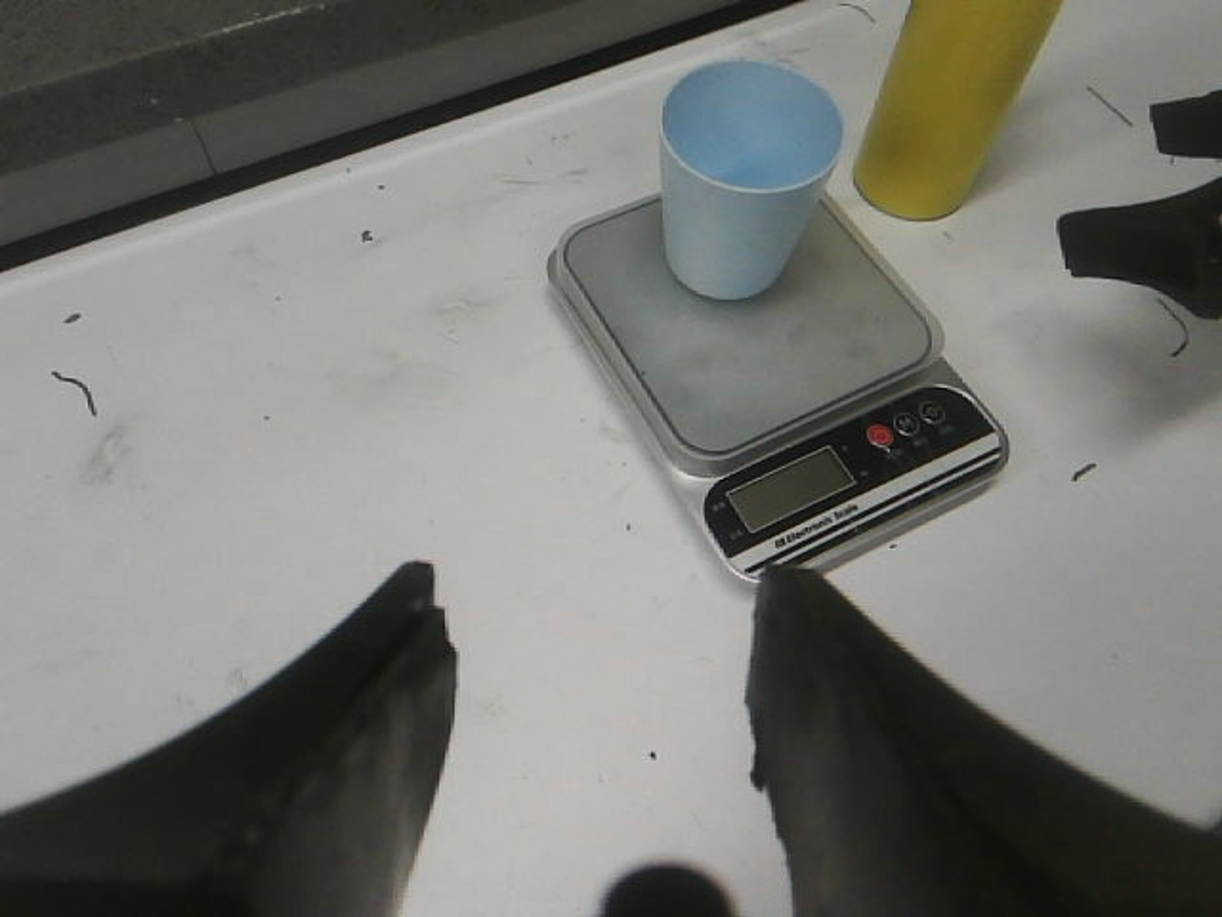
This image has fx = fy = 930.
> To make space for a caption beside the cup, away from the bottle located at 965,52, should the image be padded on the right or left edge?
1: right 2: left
2
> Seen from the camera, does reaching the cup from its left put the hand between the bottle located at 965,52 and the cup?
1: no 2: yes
1
